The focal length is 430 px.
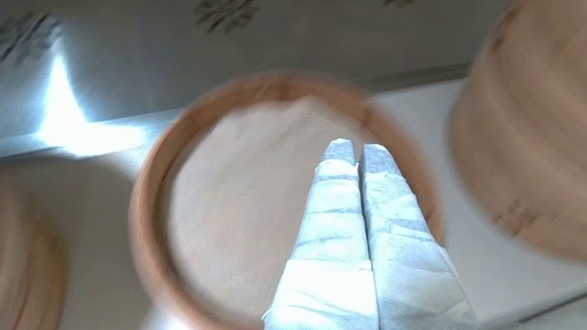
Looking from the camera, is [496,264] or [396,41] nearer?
[496,264]

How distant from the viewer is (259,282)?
34.5 cm

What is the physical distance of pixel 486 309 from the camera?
1.290 ft

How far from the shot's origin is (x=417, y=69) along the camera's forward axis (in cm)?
55.8

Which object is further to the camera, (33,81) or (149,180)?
(33,81)

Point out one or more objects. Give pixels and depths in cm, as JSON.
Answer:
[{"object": "low cloth-lined tray", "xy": [144, 239], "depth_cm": 31.0}]

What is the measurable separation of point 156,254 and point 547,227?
13.43 inches

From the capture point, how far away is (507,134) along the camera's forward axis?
36.7 cm

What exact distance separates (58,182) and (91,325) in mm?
154

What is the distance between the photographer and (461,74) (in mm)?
553

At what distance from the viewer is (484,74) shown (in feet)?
1.288

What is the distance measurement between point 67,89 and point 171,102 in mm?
122

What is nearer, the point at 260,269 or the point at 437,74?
the point at 260,269

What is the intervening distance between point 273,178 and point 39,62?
354mm

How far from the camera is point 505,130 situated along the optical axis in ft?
1.209

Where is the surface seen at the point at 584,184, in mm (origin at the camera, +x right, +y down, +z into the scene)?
(230, 15, 324)

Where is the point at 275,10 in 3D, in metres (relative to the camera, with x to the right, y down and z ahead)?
(-0.025, -0.216, 0.604)

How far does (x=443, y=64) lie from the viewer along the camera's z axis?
1.852 feet
